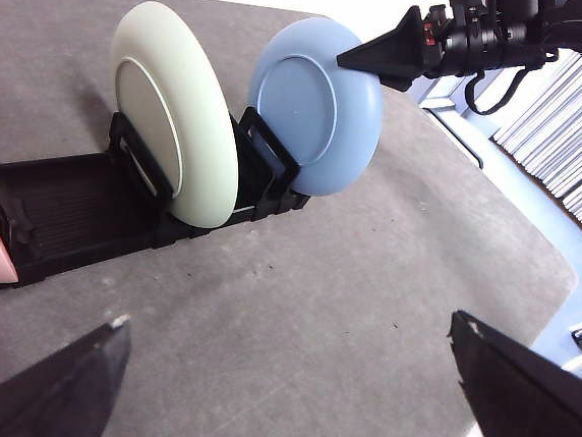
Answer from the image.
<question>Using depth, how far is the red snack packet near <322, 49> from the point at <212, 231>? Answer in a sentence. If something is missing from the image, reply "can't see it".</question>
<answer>can't see it</answer>
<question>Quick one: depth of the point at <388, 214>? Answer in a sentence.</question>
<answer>Looking through the camera, the point at <388, 214> is about 0.696m away.</answer>
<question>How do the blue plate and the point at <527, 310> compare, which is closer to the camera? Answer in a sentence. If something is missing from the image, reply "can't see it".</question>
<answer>From the camera's viewpoint, the closer of the blue plate and the point at <527, 310> is the blue plate.</answer>
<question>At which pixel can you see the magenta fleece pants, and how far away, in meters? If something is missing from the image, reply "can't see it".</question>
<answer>can't see it</answer>
